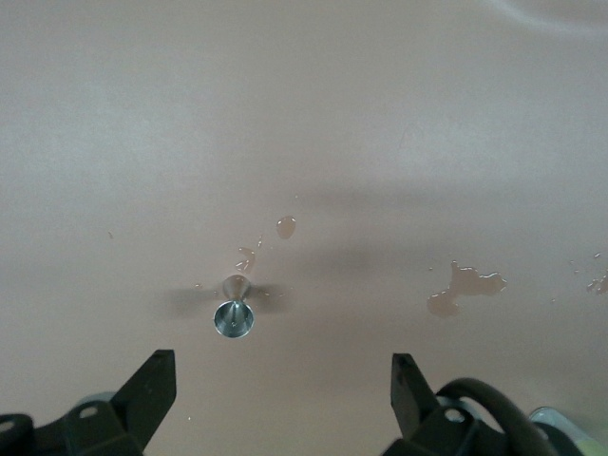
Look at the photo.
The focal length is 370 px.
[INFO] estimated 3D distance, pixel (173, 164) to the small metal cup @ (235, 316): 228mm
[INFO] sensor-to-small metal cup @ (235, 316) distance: 457mm
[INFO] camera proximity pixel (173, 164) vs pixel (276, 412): pixel (173, 164)
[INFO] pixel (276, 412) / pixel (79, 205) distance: 436mm
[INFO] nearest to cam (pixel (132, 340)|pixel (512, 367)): pixel (132, 340)
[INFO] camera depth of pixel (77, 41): 468mm
